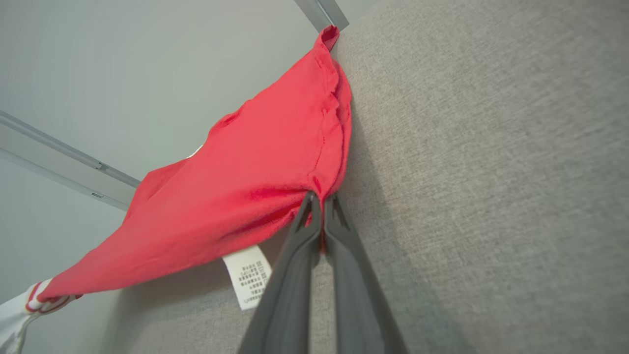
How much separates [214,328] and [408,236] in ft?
0.494

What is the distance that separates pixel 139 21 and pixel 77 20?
16.4cm

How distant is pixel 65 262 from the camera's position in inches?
29.68

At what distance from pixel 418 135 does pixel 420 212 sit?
0.045m

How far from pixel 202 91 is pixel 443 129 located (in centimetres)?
75.9

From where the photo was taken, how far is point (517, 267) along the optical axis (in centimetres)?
8.2

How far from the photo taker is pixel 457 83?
13.4cm

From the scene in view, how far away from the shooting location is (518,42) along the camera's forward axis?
0.122 metres

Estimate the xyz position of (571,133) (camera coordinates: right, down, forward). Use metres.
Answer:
(0.099, -0.016, 0.089)

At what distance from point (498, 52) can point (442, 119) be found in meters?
0.047

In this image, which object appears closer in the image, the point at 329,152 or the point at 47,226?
the point at 329,152

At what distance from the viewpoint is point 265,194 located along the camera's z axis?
0.156m

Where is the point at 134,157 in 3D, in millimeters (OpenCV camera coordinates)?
(-692, -72, 920)

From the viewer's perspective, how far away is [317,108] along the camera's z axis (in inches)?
7.39

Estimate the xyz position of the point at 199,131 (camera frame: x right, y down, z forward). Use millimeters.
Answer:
(-396, -155, 834)

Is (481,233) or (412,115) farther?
(412,115)

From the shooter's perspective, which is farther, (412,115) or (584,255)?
(412,115)

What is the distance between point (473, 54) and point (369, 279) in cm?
14.5

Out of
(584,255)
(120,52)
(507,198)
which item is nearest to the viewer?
(584,255)

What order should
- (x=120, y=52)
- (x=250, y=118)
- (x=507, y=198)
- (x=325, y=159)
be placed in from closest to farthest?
(x=507, y=198) → (x=325, y=159) → (x=250, y=118) → (x=120, y=52)

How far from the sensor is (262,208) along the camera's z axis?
14.8 centimetres

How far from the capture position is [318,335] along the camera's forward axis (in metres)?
0.118

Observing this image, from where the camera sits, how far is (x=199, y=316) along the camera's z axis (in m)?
0.186
